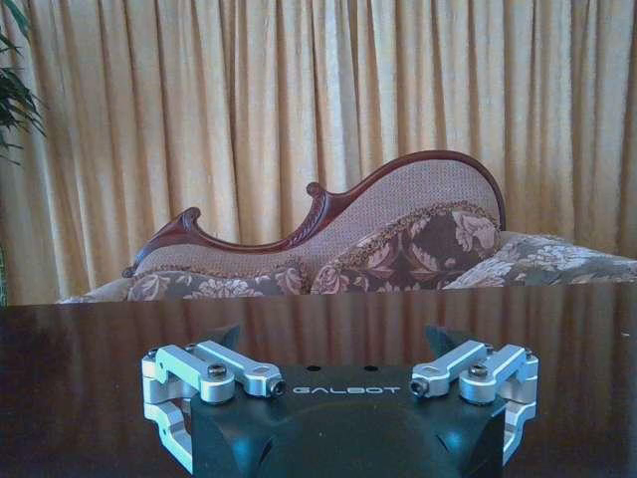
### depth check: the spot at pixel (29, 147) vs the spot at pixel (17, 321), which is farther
The spot at pixel (29, 147) is the farther one.

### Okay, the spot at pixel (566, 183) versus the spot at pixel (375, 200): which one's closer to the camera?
Pretty sure it's the spot at pixel (375, 200).

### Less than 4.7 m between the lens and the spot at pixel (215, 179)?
yep

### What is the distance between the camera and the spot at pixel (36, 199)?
Estimated at 2.30 m.

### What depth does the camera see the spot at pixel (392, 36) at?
Maybe 2.11 m.

